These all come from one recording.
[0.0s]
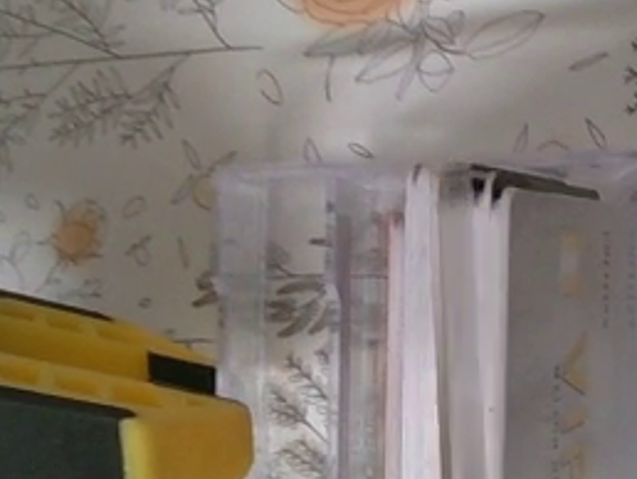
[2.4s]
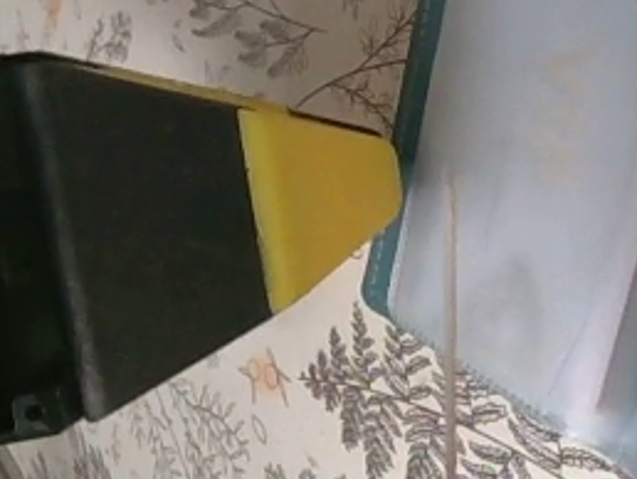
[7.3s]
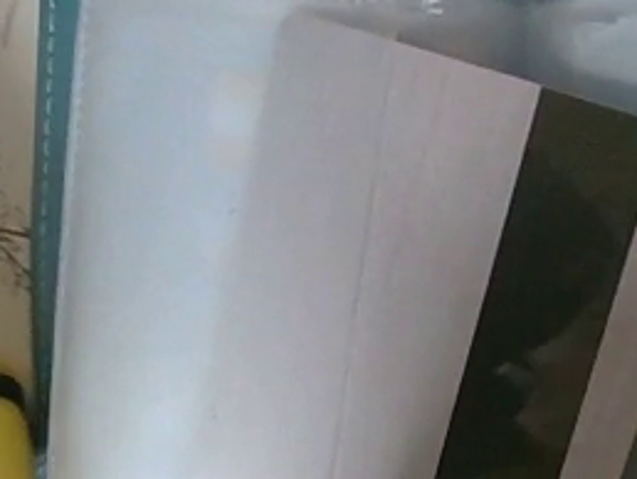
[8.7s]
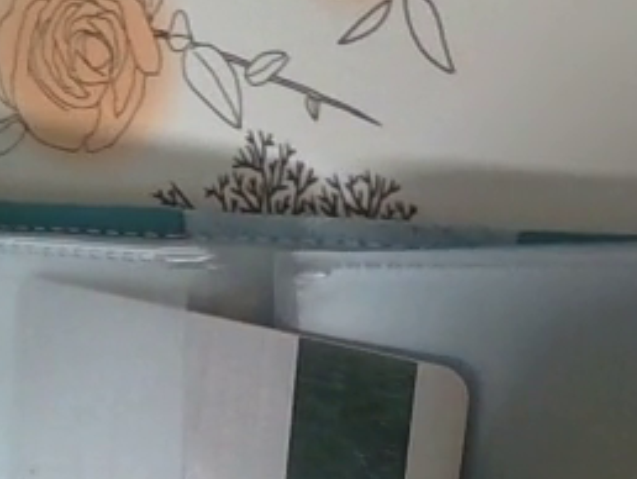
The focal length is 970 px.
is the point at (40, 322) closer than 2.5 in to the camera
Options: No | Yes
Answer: No
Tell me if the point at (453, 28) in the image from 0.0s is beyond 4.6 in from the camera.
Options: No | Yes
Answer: Yes
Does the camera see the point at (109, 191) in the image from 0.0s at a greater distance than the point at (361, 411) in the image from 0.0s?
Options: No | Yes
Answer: Yes
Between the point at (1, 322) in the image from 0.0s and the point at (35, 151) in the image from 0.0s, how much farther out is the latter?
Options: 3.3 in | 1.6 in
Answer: 3.3 in
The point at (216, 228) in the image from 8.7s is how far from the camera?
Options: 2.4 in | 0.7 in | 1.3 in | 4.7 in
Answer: 4.7 in
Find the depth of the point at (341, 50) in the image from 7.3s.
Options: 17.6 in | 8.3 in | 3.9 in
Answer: 3.9 in
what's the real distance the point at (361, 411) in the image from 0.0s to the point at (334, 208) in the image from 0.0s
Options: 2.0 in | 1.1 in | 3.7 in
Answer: 2.0 in
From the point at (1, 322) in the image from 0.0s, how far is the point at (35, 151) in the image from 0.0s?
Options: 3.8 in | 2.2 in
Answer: 3.8 in
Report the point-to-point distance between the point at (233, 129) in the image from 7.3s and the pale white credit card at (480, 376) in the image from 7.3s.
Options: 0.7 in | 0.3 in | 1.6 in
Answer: 1.6 in
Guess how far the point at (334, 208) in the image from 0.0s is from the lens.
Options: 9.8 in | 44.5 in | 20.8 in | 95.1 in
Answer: 9.8 in
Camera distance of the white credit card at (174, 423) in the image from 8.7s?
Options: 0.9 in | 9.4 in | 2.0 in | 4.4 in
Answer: 4.4 in
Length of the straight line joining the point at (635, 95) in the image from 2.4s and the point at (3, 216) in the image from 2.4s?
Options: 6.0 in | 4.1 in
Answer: 4.1 in
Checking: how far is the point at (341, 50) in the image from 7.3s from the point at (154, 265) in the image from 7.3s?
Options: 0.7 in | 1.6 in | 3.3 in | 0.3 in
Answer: 1.6 in
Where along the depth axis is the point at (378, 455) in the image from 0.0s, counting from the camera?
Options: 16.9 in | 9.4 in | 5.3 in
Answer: 9.4 in
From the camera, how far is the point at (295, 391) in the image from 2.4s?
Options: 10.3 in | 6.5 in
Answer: 10.3 in
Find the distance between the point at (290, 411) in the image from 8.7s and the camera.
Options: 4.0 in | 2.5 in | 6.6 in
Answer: 4.0 in
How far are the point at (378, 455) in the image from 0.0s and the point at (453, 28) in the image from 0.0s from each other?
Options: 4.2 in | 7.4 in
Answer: 4.2 in
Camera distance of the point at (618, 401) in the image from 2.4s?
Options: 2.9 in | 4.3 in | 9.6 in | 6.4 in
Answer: 6.4 in
